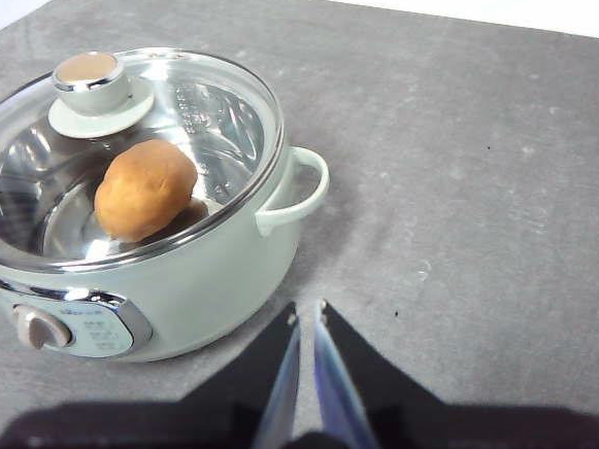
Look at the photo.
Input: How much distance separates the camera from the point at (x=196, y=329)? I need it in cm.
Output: 32.9
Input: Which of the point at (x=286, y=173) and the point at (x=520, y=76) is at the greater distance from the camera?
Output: point at (x=520, y=76)
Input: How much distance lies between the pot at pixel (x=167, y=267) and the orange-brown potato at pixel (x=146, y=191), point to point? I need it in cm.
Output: 9.6
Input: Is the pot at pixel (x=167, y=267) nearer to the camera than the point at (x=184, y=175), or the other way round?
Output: pot at pixel (x=167, y=267)
